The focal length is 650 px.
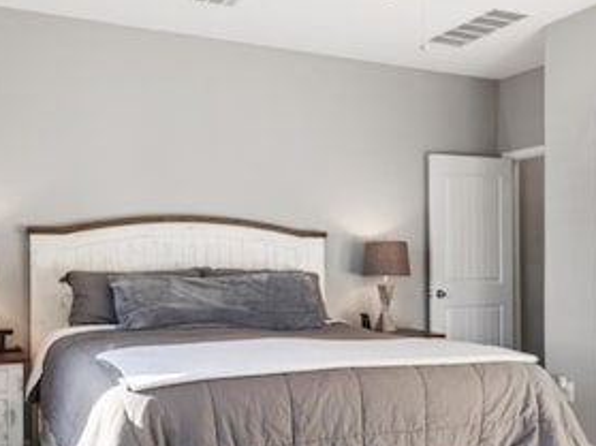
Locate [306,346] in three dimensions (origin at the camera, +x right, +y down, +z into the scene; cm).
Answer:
(3, 50, 259)

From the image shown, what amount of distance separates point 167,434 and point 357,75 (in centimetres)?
360

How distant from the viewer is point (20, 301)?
3.72 metres

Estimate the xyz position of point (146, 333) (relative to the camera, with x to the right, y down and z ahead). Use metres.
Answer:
(-0.74, 0.54, 3.08)

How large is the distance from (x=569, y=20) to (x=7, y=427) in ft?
13.0

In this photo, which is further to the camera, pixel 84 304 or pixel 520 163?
pixel 520 163

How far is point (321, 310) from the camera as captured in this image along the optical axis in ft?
12.8

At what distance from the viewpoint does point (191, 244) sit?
163 inches

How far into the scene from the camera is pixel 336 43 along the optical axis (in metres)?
4.56

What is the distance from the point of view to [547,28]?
427 centimetres

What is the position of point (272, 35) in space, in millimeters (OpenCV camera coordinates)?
(-181, -1215, 4373)

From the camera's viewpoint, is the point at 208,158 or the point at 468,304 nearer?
the point at 208,158

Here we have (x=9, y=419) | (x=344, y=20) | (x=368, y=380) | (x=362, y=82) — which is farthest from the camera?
(x=362, y=82)

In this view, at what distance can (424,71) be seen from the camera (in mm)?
5202

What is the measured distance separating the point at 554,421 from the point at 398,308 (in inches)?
99.2

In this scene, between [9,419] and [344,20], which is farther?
[344,20]

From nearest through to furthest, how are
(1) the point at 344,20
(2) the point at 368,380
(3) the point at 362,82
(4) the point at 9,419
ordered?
(2) the point at 368,380
(4) the point at 9,419
(1) the point at 344,20
(3) the point at 362,82

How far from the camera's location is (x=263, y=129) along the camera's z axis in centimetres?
454

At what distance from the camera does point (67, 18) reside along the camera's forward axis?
13.0 ft

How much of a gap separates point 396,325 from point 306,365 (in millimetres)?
2754

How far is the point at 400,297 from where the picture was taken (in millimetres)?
4937

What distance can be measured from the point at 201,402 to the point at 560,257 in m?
2.96

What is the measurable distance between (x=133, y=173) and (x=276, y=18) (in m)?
1.30
